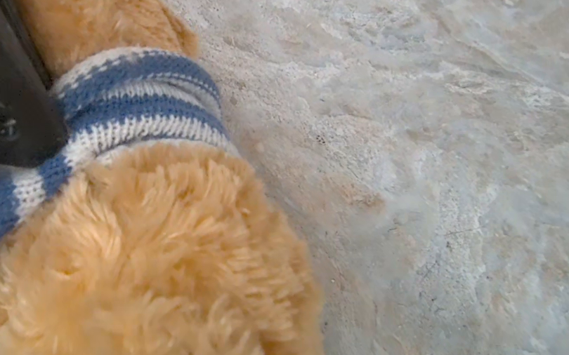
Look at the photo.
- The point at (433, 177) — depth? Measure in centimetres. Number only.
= 33.9
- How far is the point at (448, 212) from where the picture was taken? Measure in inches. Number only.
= 13.1
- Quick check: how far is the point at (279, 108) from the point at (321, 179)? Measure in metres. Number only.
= 0.050
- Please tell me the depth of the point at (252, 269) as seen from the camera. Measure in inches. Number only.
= 4.4
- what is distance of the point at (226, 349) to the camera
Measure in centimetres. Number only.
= 9.5
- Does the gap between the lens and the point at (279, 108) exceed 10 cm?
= Yes
